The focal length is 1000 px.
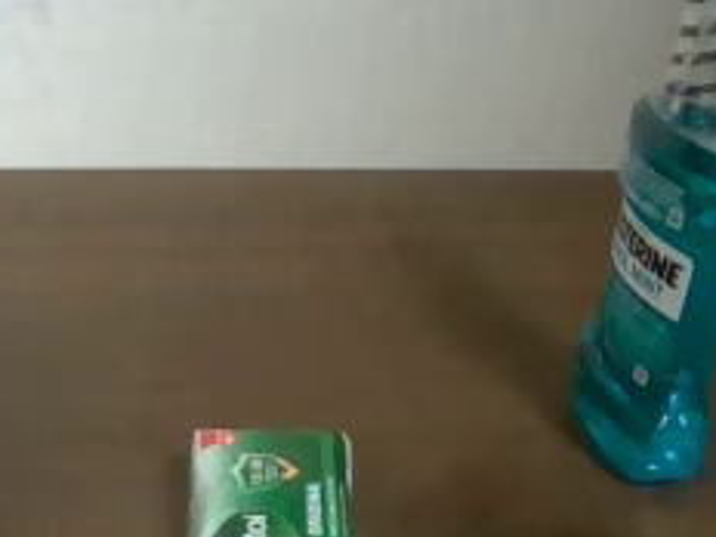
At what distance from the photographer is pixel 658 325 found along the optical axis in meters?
0.371

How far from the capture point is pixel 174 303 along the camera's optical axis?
480mm

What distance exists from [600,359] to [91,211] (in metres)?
0.305

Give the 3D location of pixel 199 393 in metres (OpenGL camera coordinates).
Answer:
(-0.067, -0.052, -0.417)

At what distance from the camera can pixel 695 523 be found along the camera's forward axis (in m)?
0.369

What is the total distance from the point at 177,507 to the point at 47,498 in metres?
0.047

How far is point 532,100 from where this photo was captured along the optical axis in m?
0.635

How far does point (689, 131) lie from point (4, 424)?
276 mm

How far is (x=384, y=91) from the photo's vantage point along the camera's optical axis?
24.38 inches

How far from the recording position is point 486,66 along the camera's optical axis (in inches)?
24.43

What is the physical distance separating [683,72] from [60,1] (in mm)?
368

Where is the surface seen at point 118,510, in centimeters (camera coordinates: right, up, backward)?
(-8.5, -8.6, -35.1)

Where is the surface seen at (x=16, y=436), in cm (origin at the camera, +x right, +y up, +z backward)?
(-13.4, -6.6, -38.3)

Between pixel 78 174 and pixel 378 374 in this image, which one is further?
pixel 78 174

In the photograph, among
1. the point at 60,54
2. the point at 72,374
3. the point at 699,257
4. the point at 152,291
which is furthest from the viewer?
the point at 60,54

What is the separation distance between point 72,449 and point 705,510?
0.239 metres

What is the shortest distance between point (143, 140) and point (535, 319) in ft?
0.886

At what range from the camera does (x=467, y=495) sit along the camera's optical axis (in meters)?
0.374

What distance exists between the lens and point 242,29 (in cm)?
58.7

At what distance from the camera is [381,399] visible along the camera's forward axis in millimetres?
422

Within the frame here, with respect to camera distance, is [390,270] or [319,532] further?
[390,270]

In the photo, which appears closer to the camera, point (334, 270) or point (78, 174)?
point (334, 270)

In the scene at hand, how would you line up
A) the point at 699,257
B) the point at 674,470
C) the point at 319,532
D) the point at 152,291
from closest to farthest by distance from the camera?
1. the point at 319,532
2. the point at 699,257
3. the point at 674,470
4. the point at 152,291
